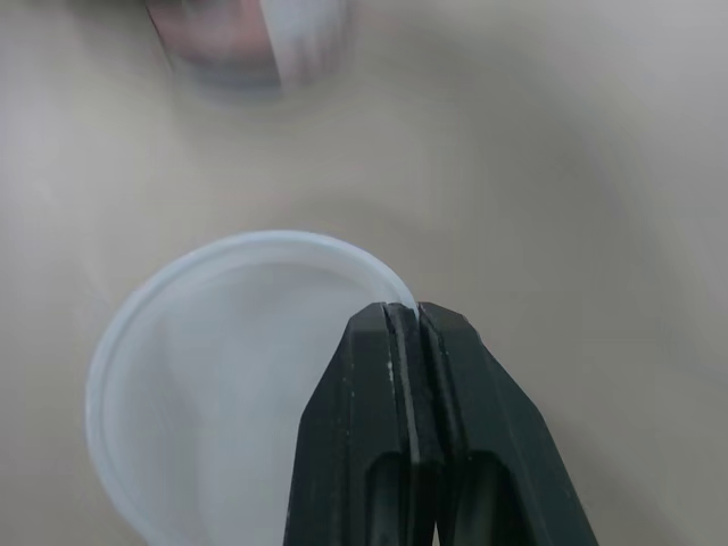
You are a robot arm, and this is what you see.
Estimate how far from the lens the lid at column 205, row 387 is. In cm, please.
9.9 centimeters
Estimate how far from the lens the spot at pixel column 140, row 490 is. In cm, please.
8.7 centimeters
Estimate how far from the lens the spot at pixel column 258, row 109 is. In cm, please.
15.7 centimeters
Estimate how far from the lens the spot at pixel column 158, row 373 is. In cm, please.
9.8 centimeters
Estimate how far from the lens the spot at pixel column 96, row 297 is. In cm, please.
13.3 centimeters
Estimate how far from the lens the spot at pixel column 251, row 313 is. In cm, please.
10.2 centimeters
